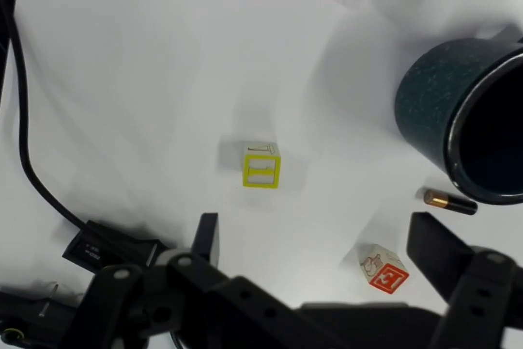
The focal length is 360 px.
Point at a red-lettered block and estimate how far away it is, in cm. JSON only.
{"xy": [384, 270], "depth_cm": 33.9}
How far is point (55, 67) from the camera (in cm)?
28.0
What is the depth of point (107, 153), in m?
0.313
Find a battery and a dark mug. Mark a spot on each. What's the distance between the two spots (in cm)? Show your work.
Battery: at (450, 200), depth: about 32.9 cm
Dark mug: at (438, 96), depth: about 23.7 cm
Difference in the image plane: about 9.7 cm
Depth difference = 32.9 - 23.7 = 9.2 cm
Total distance = sqrt(difference in the image plane^2 + depth difference^2) = sqrt(9.7^2 + 9.2^2) = 13.4 cm
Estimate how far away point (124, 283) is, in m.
0.103
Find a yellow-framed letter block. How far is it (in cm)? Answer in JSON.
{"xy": [261, 167], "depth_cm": 30.0}
